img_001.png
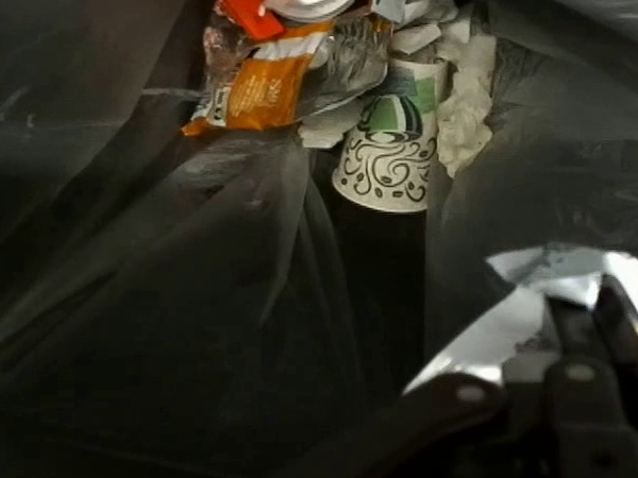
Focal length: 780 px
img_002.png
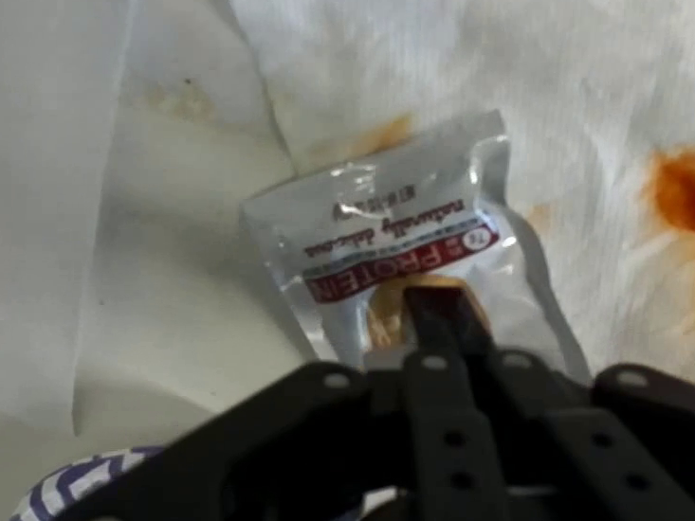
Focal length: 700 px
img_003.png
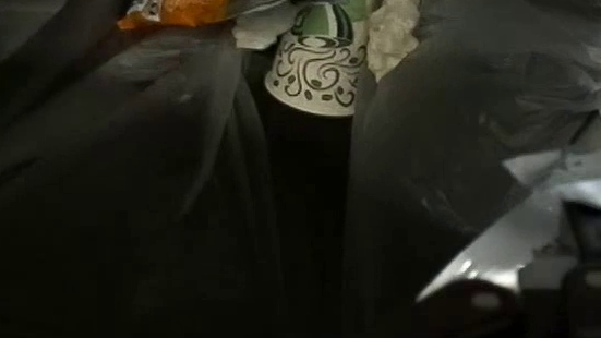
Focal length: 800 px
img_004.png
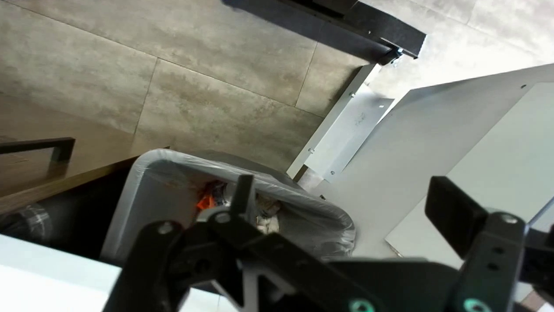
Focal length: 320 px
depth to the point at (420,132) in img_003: 52 cm
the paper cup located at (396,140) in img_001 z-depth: 57 cm
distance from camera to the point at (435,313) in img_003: 12 cm
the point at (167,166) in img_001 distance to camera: 56 cm
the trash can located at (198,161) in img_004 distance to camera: 53 cm
